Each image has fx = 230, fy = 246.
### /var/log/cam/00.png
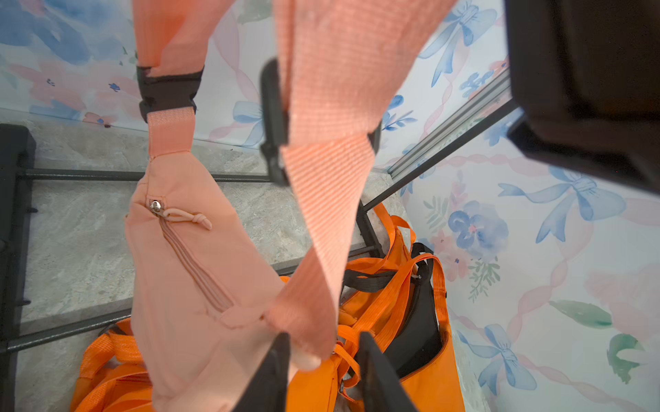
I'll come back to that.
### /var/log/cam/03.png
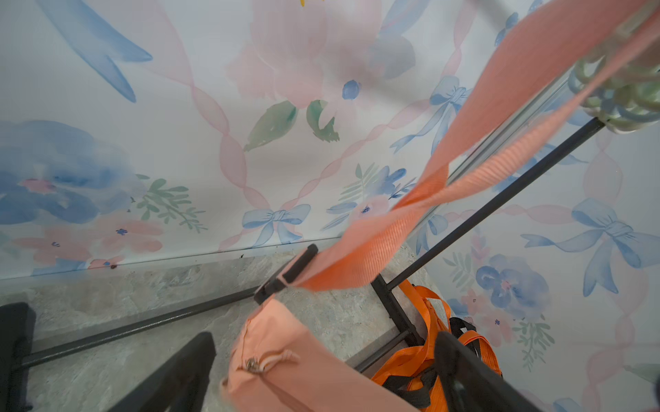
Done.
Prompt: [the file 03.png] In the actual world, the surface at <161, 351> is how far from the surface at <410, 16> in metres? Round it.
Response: 0.52 m

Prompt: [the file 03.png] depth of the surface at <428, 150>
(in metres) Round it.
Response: 0.53 m

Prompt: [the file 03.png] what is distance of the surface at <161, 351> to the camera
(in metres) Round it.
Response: 0.31 m

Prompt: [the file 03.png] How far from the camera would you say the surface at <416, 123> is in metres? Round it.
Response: 0.44 m

